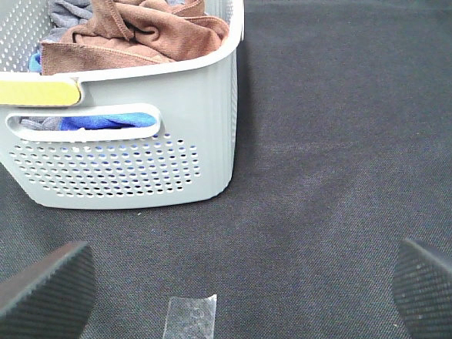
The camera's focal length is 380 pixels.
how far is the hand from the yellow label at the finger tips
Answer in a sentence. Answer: Measured from the fingertips, the yellow label is 22.8 cm away.
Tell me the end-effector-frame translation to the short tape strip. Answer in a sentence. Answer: To touch the short tape strip, the robot must shift its gripper 4.6 cm to the left, 18.3 cm down and 16.9 cm forward.
